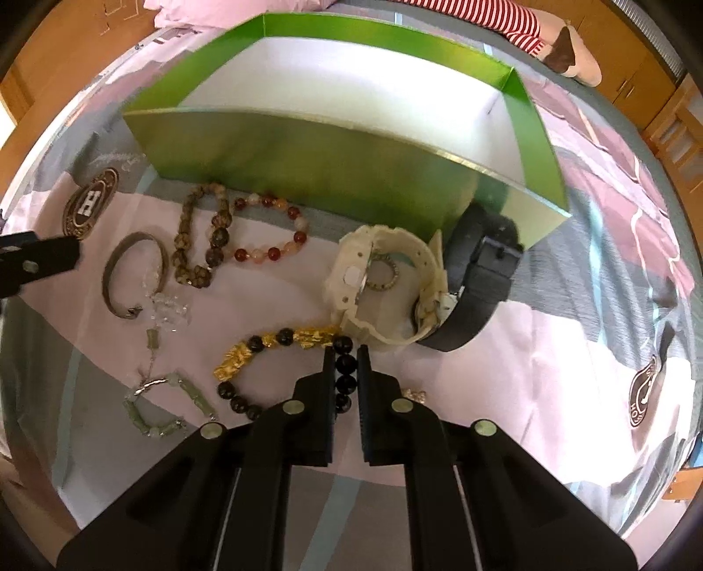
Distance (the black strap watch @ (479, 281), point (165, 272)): 17.4 centimetres.
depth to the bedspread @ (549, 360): 14.6 centimetres.
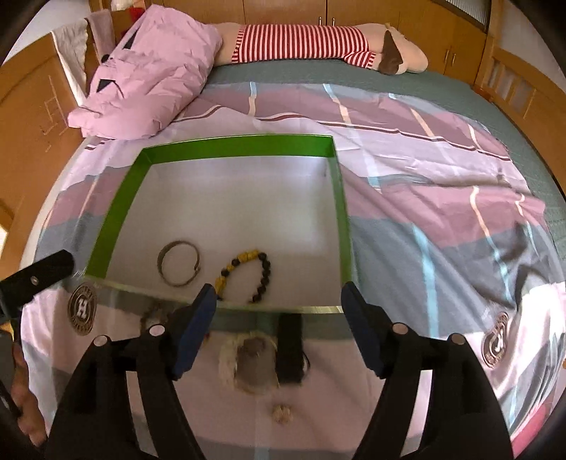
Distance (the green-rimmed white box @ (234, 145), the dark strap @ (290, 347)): 23.9 centimetres.
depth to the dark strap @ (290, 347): 14.0 centimetres.
